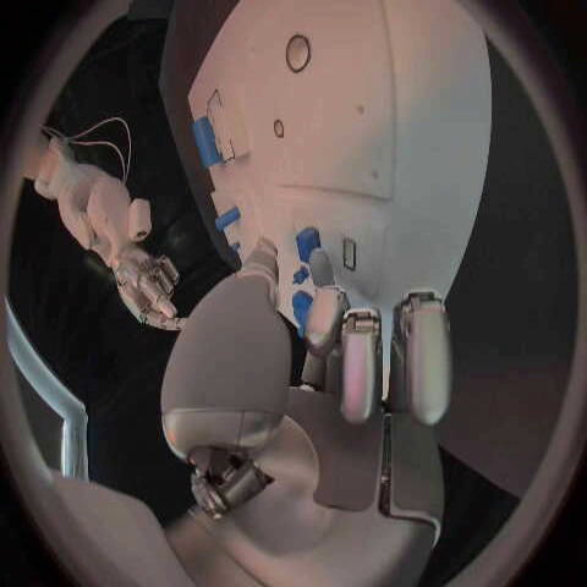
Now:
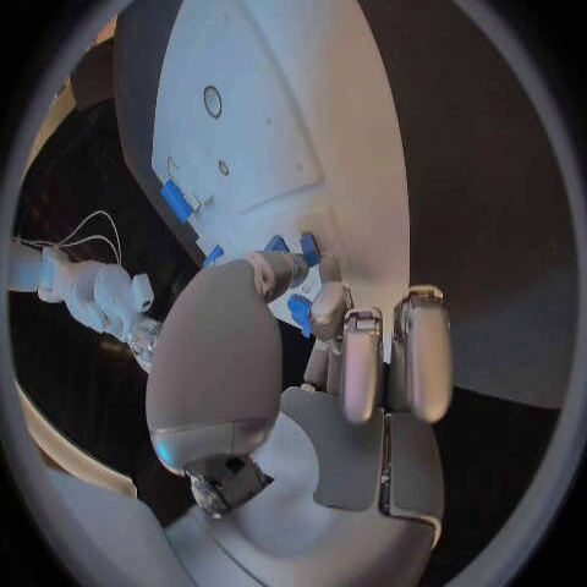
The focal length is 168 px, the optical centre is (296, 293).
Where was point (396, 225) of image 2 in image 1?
[441, 278]
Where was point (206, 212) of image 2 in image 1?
[234, 166]
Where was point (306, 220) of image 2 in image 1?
[354, 228]
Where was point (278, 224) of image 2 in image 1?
[319, 217]
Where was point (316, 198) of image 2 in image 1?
[375, 213]
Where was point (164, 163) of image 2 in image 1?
[206, 95]
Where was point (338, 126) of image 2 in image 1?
[428, 160]
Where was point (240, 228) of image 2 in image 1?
[270, 200]
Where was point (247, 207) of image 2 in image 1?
[290, 183]
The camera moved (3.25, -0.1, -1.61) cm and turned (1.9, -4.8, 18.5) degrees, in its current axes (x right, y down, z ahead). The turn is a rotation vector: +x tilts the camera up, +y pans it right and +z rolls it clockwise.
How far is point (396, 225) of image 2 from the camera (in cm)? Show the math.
Same point in image 1: (441, 278)
Lens distortion: too large to triangulate
Depth by eye ≈ 9.9 cm
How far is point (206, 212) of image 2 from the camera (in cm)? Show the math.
Same point in image 1: (234, 166)
Lens distortion: too large to triangulate
Depth by eye ≈ 22.1 cm
